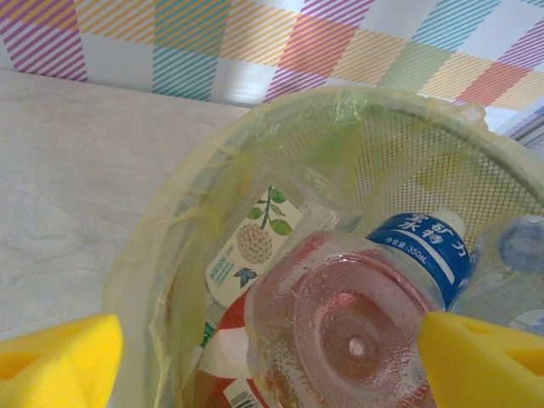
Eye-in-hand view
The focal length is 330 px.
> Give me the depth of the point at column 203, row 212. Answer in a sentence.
The estimated depth of the point at column 203, row 212 from the camera is 5.2 inches.
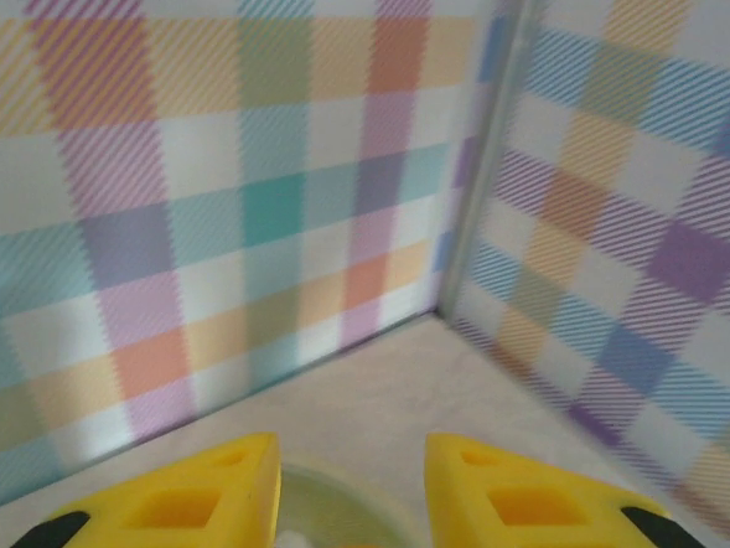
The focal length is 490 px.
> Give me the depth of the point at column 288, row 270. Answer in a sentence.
The estimated depth of the point at column 288, row 270 from the camera is 26.6 inches.
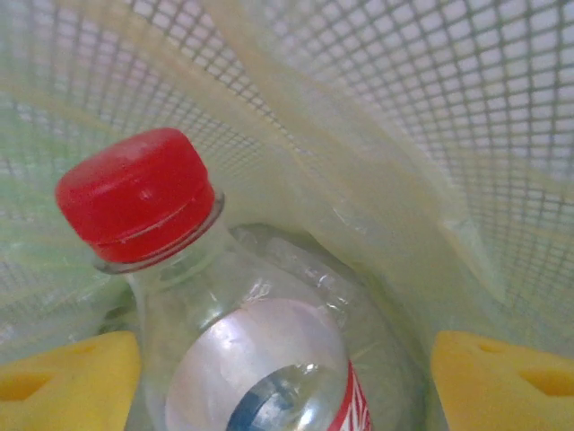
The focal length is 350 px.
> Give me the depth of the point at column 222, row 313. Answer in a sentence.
The estimated depth of the point at column 222, row 313 from the camera is 4.2 inches.
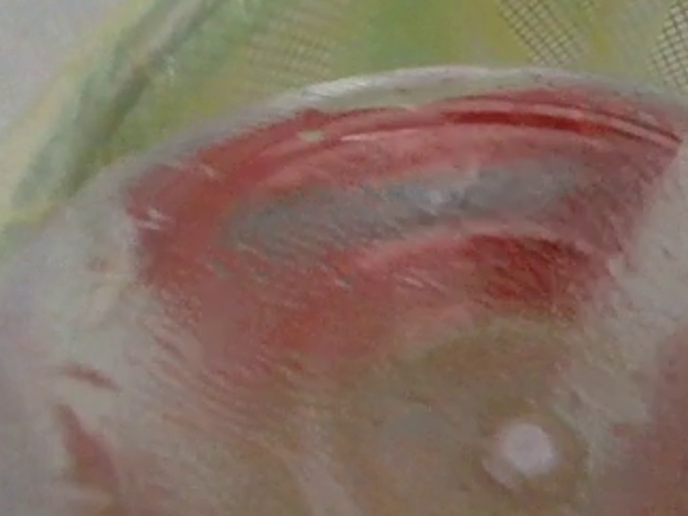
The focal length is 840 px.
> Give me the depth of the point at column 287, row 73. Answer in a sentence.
The estimated depth of the point at column 287, row 73 from the camera is 6.9 inches.
